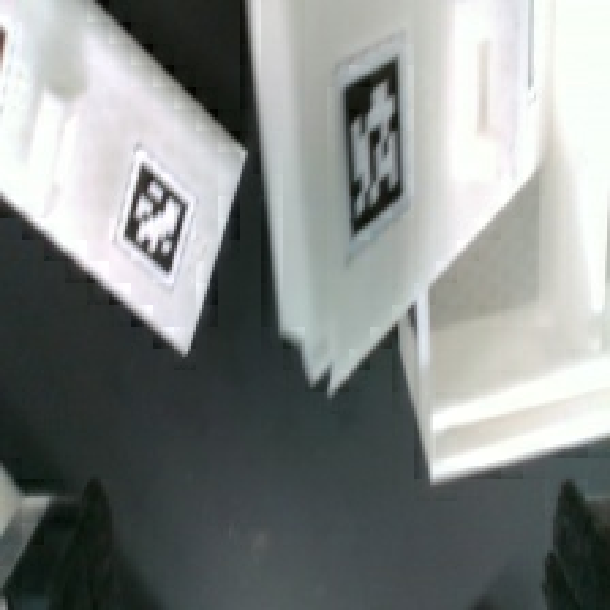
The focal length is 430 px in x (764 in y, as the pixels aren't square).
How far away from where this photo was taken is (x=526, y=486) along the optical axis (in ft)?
0.716

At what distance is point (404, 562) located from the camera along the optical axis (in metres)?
0.227

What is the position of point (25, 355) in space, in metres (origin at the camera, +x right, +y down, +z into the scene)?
(-0.131, 0.014, 0.200)

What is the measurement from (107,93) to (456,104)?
0.411ft

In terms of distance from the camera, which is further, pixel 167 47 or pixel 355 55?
pixel 167 47

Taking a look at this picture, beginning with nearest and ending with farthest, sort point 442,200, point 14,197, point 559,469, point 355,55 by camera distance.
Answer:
point 355,55 < point 442,200 < point 14,197 < point 559,469

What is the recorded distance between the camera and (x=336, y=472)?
21.5 cm

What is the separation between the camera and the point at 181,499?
21.8 centimetres

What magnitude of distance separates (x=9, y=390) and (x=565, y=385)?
237 millimetres

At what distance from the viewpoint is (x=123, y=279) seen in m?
0.180

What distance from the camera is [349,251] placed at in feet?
0.338

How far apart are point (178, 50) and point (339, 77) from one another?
10.2 centimetres

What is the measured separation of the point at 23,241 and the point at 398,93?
168 millimetres

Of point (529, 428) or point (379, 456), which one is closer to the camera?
point (529, 428)

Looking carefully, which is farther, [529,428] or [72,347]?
[72,347]

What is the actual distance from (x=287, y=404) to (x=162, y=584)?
0.090 m

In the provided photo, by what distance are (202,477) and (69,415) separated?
0.065 meters

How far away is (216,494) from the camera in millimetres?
217

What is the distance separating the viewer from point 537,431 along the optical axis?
0.148 m

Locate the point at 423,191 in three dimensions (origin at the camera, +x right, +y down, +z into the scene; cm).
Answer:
(3.2, -1.7, 12.0)

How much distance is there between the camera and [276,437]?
21.1cm

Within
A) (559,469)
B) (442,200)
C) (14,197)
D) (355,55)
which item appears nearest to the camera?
(355,55)

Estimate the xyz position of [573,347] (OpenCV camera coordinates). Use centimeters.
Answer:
(10.1, 1.0, 16.5)
